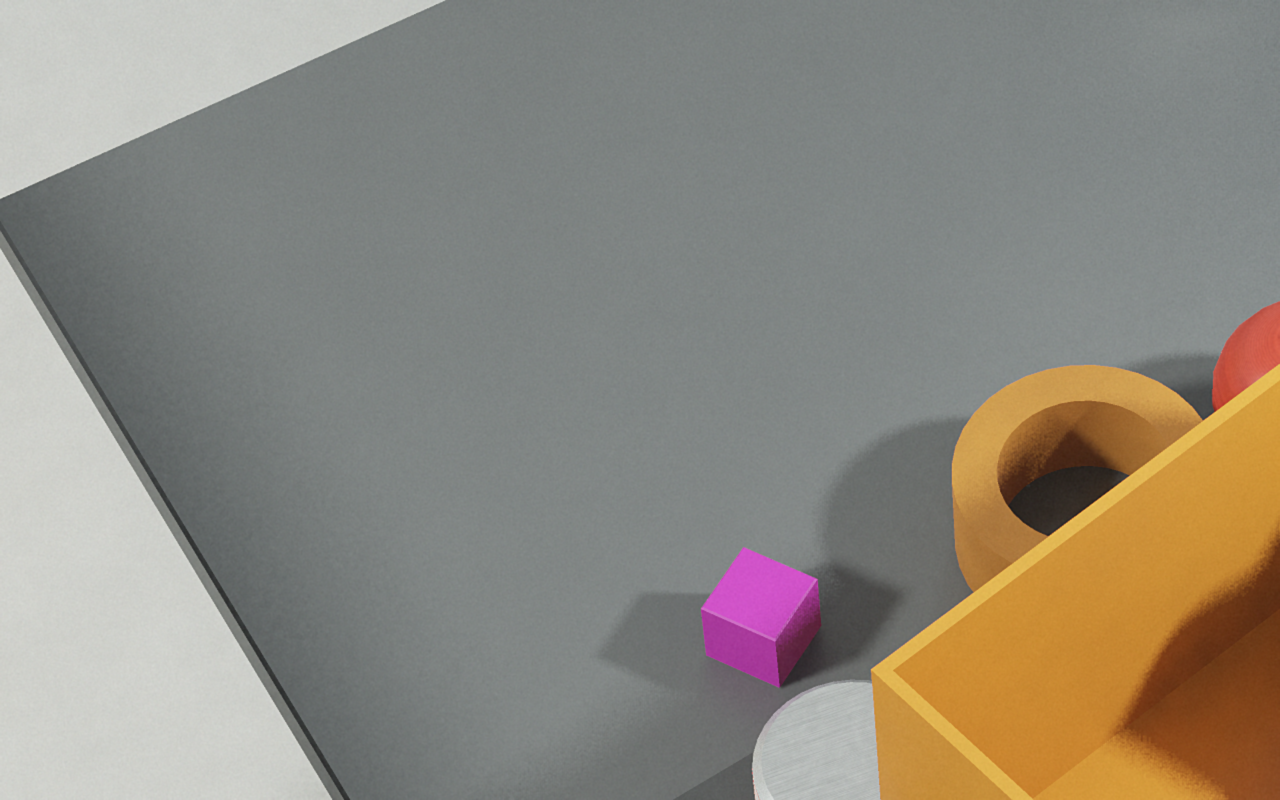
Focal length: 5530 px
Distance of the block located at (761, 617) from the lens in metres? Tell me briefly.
2.36 m.
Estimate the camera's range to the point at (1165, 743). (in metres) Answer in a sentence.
I'd say 2.35 m.
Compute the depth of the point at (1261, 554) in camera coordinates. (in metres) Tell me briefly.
2.34 m.
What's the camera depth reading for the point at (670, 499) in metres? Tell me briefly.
About 2.45 m.
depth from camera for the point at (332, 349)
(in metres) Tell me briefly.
2.51 m from the camera.
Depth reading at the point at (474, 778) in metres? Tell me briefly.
About 2.37 m.
